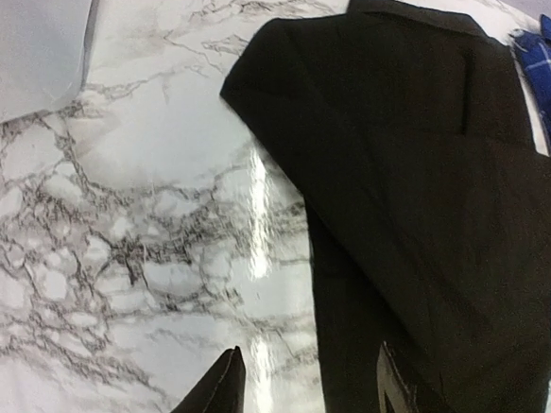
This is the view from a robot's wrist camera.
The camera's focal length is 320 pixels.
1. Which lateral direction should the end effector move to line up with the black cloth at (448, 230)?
Right.
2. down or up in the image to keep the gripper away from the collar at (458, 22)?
Down.
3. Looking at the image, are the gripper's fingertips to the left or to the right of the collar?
Left.
